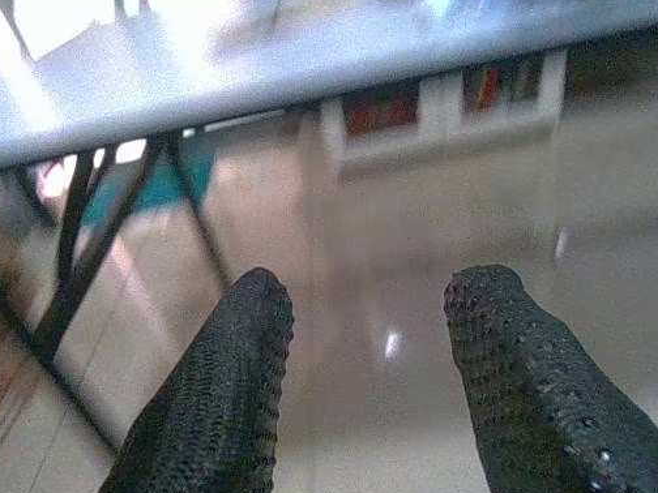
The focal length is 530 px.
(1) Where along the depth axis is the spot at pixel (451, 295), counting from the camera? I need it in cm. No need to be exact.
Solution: 10 cm
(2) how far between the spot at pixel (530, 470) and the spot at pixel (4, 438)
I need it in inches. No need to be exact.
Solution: 50 in
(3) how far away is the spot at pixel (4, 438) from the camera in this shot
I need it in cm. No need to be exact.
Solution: 107 cm
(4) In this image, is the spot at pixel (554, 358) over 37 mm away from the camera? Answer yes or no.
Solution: yes
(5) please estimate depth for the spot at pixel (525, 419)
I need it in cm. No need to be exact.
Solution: 7 cm
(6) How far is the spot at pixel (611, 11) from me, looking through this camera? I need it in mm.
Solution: 343 mm
